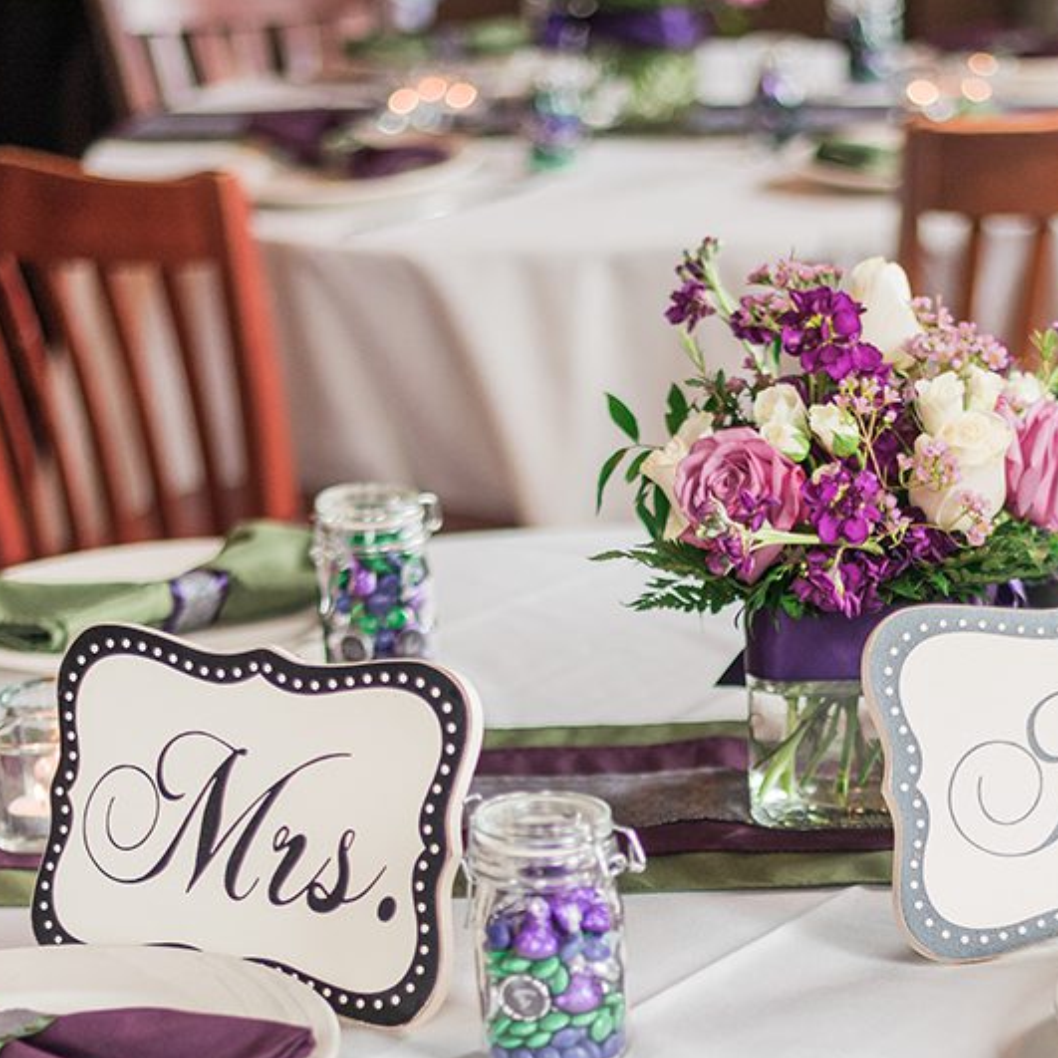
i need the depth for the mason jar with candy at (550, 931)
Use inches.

The camera is 64.9 in from the mason jar with candy at (550, 931).

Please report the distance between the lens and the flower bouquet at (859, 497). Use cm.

Maybe 179.5 cm.

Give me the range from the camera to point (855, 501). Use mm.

It's 1795 mm away.

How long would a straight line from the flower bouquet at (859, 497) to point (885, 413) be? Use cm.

The distance is about 4.1 cm.

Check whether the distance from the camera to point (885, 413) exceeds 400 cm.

Nope.

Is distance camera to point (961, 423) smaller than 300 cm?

Yep.

